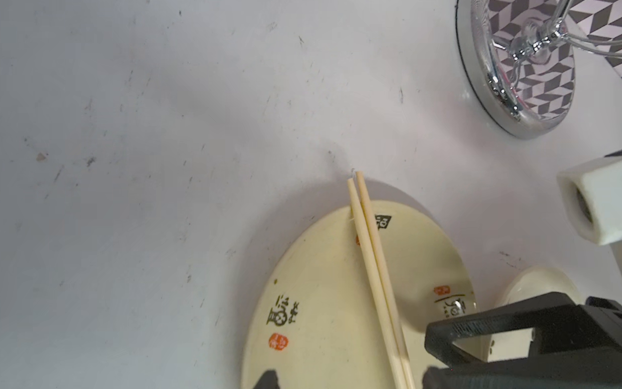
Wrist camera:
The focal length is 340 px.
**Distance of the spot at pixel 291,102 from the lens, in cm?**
I'd estimate 20.6cm.

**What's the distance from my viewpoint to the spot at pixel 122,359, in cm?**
I'd estimate 15.1cm.

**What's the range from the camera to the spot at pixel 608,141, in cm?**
Estimated at 41.1cm.

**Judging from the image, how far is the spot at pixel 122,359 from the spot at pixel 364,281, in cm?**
I get 12.4cm.

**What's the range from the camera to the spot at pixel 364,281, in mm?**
The camera is 199mm from the spot at pixel 364,281.

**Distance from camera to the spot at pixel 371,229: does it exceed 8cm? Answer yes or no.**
Yes

